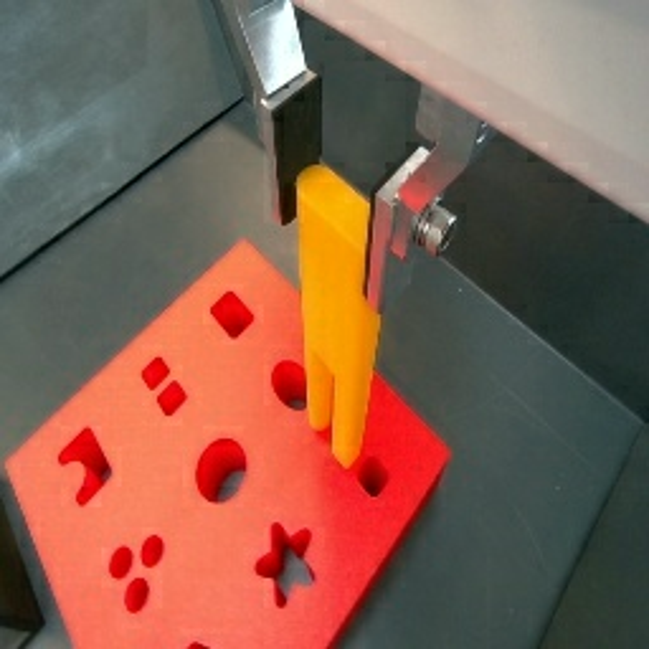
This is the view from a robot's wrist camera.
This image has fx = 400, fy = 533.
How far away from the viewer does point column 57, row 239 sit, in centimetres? Around 46.2 cm.
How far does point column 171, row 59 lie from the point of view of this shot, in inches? Around 20.4 in.
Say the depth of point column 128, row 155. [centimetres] Around 49.3 cm.
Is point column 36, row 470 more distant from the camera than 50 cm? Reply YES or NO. NO.
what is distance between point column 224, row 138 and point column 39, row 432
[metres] Around 0.347 m.
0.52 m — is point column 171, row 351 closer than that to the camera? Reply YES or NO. YES.
